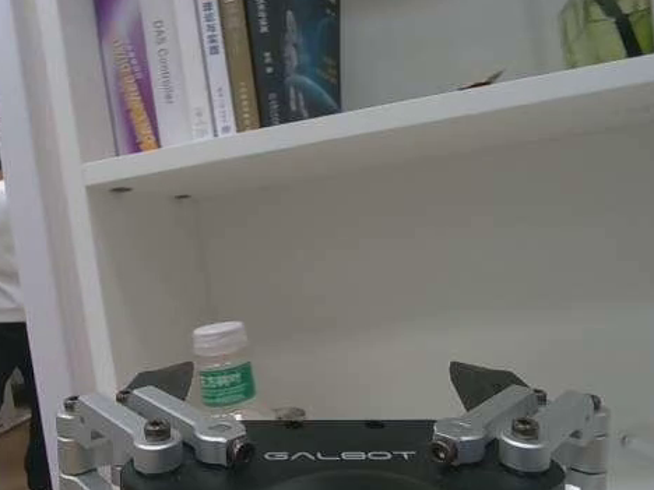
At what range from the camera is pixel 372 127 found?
1.287 ft

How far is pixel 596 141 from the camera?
0.595 m

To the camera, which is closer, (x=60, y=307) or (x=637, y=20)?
(x=637, y=20)

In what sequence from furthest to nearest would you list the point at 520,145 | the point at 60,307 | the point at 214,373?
the point at 60,307, the point at 520,145, the point at 214,373

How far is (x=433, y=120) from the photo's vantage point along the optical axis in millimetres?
388

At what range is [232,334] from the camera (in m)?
0.406

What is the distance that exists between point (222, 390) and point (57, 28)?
310mm

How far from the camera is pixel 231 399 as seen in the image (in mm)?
401

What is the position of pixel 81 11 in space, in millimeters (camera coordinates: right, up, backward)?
(-209, 200, -457)

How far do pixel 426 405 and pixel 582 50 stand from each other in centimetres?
39.3

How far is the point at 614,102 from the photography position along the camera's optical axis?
42.8cm

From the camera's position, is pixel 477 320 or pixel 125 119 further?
pixel 477 320

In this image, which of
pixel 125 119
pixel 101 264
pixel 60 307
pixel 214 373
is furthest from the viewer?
pixel 60 307

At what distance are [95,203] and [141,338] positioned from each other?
0.415 feet

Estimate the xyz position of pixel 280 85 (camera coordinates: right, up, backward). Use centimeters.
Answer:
(-3.9, 13.2, -45.4)

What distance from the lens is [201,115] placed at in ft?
1.517

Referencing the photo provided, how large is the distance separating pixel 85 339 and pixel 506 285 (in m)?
0.520

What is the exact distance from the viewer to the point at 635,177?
0.593 m

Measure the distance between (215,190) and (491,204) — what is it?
30.1 centimetres

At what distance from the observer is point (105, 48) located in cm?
47.8

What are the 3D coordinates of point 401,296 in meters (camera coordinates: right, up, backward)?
(0.084, -0.058, -0.629)

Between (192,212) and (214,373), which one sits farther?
(192,212)

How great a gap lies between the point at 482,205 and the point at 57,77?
43.7 cm
